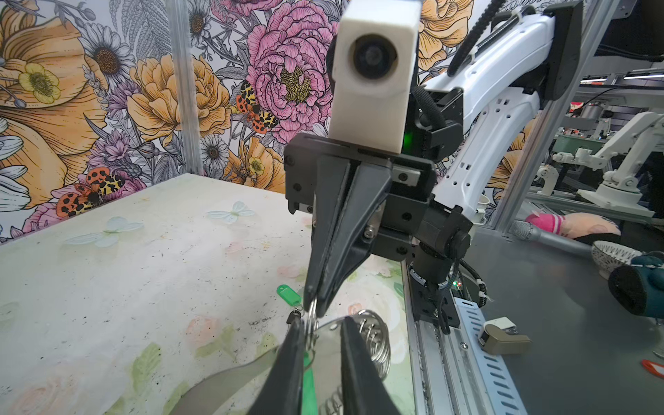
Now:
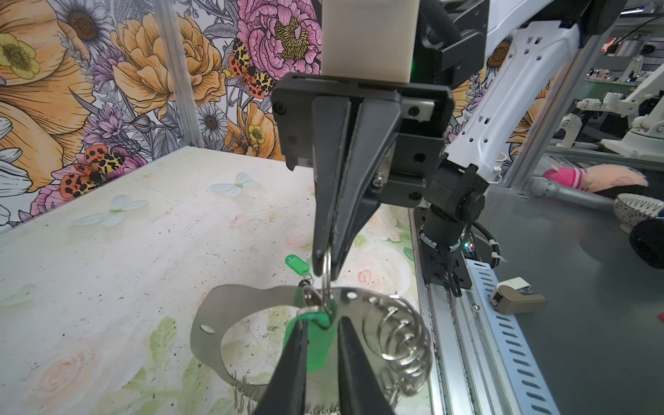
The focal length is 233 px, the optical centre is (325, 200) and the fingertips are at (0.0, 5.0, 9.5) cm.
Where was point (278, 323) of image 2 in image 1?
[267, 355]
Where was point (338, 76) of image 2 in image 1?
[341, 141]
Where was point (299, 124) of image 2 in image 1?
[304, 175]
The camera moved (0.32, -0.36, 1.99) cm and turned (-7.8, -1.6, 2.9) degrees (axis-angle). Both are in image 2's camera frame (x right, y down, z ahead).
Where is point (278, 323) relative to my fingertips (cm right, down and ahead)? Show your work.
In image 1: (267, 355)
Lens distortion: small
With the camera's turn undone = (267, 355) rotated by (7.8, 1.6, -2.9) degrees = (284, 314)
Disparity in y = 314 - 323 = -9 px, too small to triangulate
Estimated depth ≈ 30.4 cm
Right of the camera ≈ -6.0 cm
Down from the camera ≈ 15.1 cm
From the fingertips = (right, down, depth) - fingertips = (-6.0, 15.1, 30.4) - (0.0, 5.0, 9.5) = (-6.0, 10.1, 20.9) cm
Would closing now pinch that exact spot? no
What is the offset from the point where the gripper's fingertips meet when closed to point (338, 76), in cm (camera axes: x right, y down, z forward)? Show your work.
In image 1: (341, 141)
Lens distortion: small, but non-square pixels can throw off triangulation
Estimated depth ≈ 13.8 cm
Right of the camera ≈ 0.8 cm
Down from the camera ≈ -6.9 cm
From the fingertips = (right, down, depth) - fingertips = (0.8, -6.9, 13.8) - (0.0, 5.0, 9.5) = (0.8, -11.9, 4.3) cm
Would closing now pinch that exact spot? no
